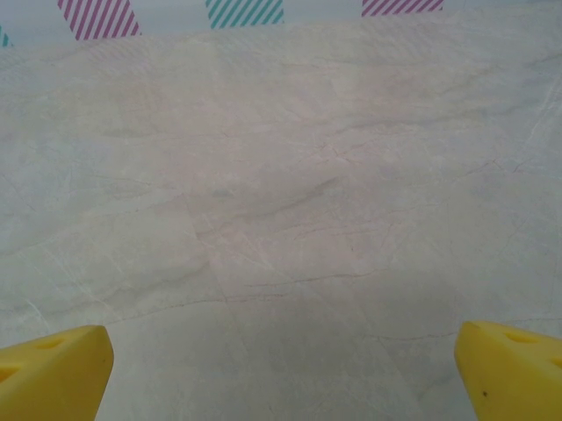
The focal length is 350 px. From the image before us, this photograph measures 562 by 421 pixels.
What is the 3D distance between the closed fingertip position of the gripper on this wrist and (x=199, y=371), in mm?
84

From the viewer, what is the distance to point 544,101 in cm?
25.2

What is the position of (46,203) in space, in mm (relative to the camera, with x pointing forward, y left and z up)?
(238, 161, 5)

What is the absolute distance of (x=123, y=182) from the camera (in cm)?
24.4

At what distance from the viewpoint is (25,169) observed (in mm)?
265

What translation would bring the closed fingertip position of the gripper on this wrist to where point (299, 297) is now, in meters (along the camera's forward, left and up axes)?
(0.083, -0.010, -0.009)

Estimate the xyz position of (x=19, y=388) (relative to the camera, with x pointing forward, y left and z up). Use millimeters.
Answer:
(64, 48, -33)

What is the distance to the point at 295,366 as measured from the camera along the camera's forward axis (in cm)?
15.5

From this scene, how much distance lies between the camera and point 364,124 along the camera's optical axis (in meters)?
0.26

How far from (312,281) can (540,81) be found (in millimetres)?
250

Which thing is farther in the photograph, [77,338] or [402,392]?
[402,392]

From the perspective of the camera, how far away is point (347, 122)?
0.26 meters

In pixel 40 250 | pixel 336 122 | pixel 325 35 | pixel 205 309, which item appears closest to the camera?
pixel 205 309

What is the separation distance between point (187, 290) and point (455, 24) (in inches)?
13.99

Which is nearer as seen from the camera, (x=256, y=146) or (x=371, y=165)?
(x=371, y=165)

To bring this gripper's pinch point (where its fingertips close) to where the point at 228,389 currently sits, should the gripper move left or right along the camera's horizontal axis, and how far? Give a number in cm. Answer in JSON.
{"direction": "left", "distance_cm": 2.3}

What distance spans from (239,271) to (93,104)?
235 millimetres

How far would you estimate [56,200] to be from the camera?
240 millimetres

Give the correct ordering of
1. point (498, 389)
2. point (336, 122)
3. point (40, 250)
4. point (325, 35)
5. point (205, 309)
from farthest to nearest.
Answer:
point (325, 35)
point (336, 122)
point (40, 250)
point (205, 309)
point (498, 389)

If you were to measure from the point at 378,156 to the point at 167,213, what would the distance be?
14.5 centimetres

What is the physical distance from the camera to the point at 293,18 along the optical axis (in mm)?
394

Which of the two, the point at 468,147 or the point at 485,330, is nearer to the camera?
the point at 485,330

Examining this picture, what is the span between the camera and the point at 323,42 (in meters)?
0.34

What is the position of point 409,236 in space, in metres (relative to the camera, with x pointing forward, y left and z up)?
(0.191, -0.074, -0.014)

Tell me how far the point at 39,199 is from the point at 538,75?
39.1cm

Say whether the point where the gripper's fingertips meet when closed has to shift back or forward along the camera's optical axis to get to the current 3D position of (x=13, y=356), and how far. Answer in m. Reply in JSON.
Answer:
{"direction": "back", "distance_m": 0.019}

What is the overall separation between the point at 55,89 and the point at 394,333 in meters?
0.37
